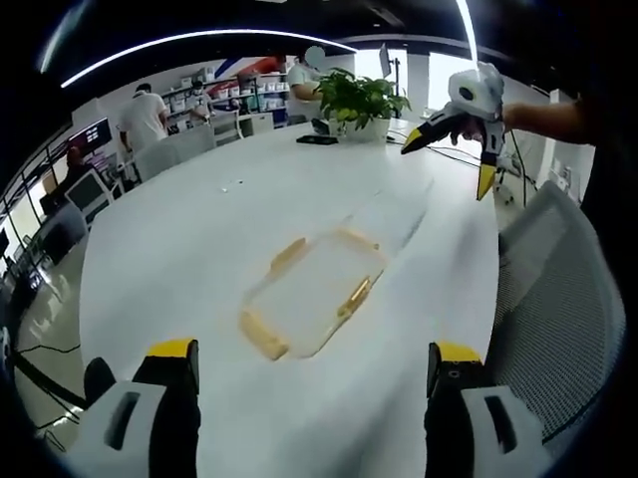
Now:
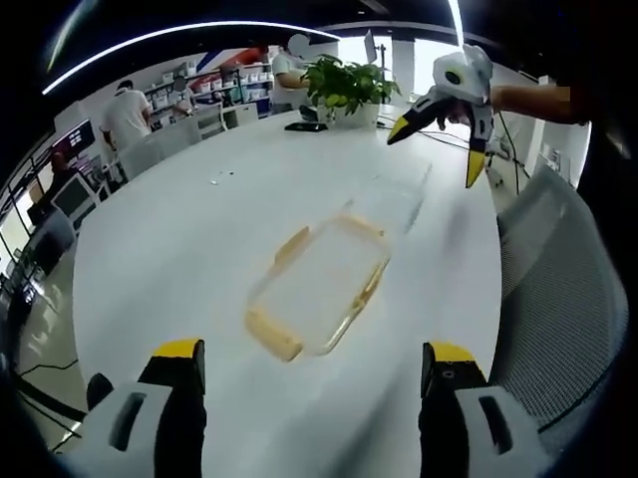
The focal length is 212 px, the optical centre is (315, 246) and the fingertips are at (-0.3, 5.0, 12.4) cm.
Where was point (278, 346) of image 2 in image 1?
[265, 345]
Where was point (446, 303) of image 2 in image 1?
[435, 316]
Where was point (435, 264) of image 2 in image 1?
[429, 277]
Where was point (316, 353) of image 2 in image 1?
[301, 355]
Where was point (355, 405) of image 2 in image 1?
[338, 408]
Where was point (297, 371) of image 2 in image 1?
[282, 371]
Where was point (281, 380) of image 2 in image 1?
[266, 378]
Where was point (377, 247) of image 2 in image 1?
[370, 259]
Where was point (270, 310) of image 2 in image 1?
[263, 312]
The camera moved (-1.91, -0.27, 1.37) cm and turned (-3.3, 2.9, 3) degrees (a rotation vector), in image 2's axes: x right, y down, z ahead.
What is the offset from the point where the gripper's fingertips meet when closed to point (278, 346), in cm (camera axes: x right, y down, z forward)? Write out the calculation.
Same point in image 1: (265, 345)
Lens distortion: too large to triangulate
Estimated depth ≈ 18.4 cm
Right of the camera ≈ -3.5 cm
Down from the camera ≈ 9.5 cm
Offset = (right, down, depth) − fingertips = (-3.5, 9.5, 18.4) − (-0.3, 5.0, 12.4) = (-3.2, 4.5, 6.0) cm
If I closed now, would that point be between the fingertips? no
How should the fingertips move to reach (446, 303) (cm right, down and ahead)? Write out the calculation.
Same point in image 1: (435, 316)
Lens distortion: too large to triangulate
Estimated depth ≈ 20.4 cm
Right of the camera ≈ 15.1 cm
Down from the camera ≈ 6.6 cm
Offset = (right, down, depth) − fingertips = (15.1, 6.6, 20.4) − (-0.3, 5.0, 12.4) = (15.4, 1.6, 8.0) cm
If I closed now, would that point be between the fingertips? no
